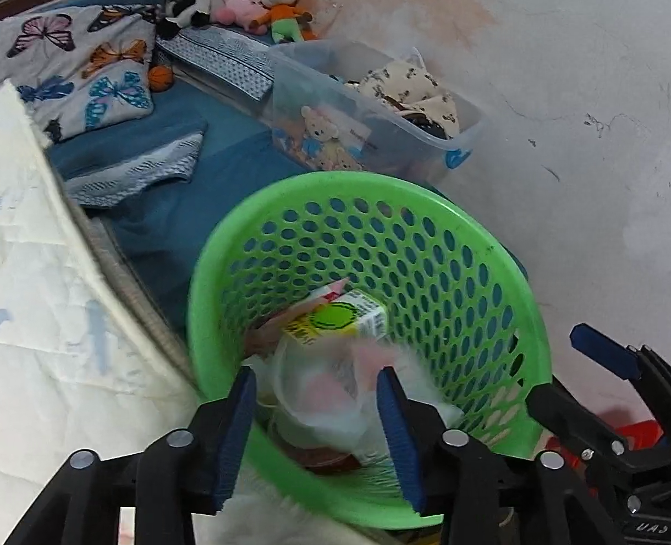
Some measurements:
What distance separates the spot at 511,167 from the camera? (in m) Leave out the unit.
0.711

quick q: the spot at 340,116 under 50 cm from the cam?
No.

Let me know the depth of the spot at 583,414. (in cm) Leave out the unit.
10.2

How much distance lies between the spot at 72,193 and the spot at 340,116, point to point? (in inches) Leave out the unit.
22.8

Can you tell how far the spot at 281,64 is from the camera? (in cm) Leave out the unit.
59.2

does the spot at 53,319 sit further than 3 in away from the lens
Yes.

